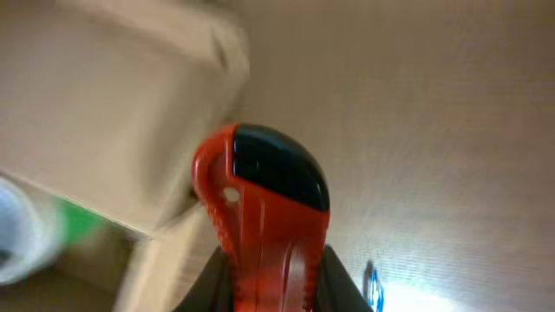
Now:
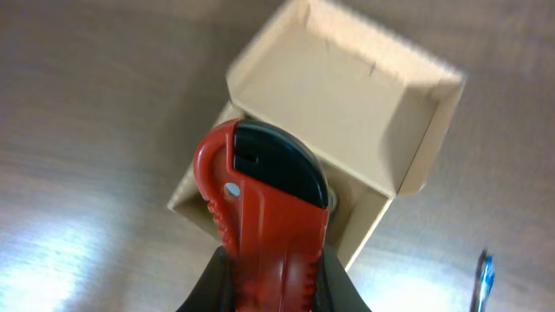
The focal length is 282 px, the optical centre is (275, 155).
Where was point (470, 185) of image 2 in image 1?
[337, 173]
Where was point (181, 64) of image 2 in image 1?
out of view
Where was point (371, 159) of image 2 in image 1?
[118, 178]
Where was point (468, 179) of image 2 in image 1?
[333, 166]
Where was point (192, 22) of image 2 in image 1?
out of view
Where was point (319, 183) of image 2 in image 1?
on the gripper
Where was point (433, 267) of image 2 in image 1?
hidden
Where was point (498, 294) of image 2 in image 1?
out of view
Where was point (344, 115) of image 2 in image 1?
[81, 114]
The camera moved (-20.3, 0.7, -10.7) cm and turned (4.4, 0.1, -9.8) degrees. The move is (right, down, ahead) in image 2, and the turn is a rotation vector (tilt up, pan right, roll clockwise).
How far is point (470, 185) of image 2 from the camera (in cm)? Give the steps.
In image 1: (337, 173)
Lens distortion: small
With the camera's turn undone = (337, 173) rotated by (-4.4, -0.1, 9.8) degrees = (331, 205)
Shift in x = 331 - 470 = -139 px
Pixels from centre = 331 - 275 = 56 px
Depth = (focal length * move right - pixels from centre * move ahead) / shift = (282 * (-20.3) - 56 * (-10.7)) / (-139) = (-5724.6 - (-599.2)) / (-139) = -5125.4 / (-139) = 36.9 cm
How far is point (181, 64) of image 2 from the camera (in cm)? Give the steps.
In image 1: out of view, so can't triangulate
Depth: about 40.4 cm
